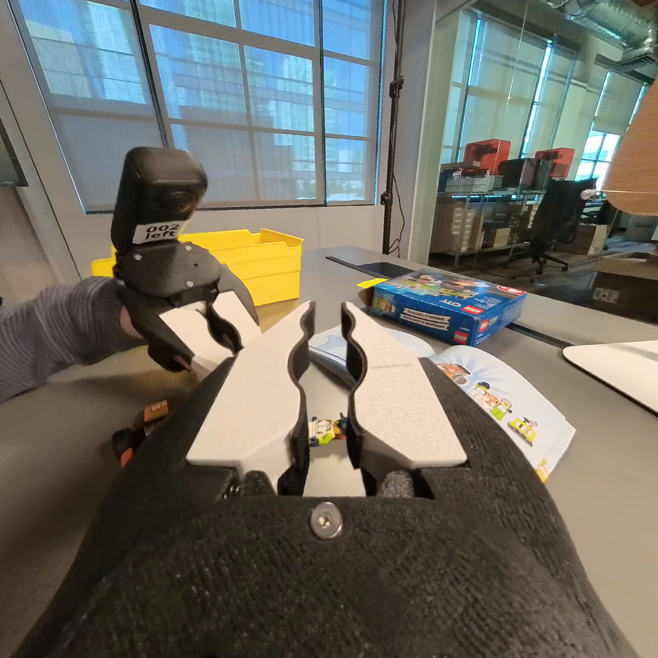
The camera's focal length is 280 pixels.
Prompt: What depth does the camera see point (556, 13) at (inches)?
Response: 134.1 inches from the camera.

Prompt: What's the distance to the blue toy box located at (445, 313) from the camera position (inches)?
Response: I'd say 13.0 inches.

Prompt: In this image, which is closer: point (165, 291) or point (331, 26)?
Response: That's point (165, 291).

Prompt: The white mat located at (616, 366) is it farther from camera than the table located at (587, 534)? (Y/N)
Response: Y

